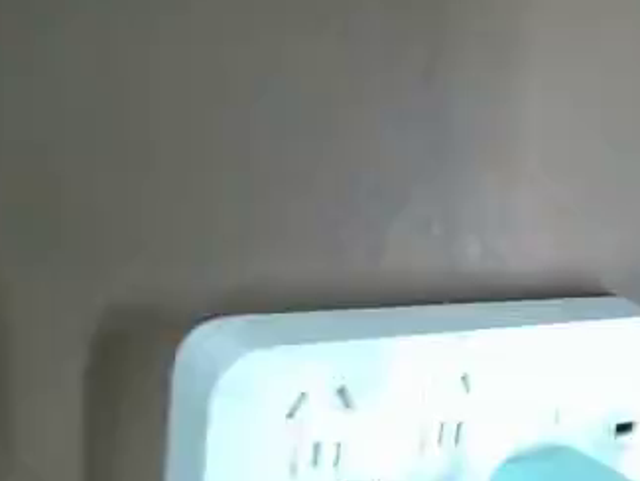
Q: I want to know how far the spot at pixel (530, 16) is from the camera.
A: Roughly 239 mm.
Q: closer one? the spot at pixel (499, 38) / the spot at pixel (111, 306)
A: Looks like the spot at pixel (111, 306).
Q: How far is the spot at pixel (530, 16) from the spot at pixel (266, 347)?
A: approx 136 mm
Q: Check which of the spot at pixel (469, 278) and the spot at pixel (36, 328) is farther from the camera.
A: The spot at pixel (469, 278) is further.
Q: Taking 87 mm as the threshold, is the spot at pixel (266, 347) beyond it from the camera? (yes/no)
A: Yes
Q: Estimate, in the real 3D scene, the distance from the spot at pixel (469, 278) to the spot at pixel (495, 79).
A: Around 64 mm, point to point.
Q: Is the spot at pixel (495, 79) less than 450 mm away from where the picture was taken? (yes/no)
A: Yes
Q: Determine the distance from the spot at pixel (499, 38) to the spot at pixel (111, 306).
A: Somewhere around 138 mm.
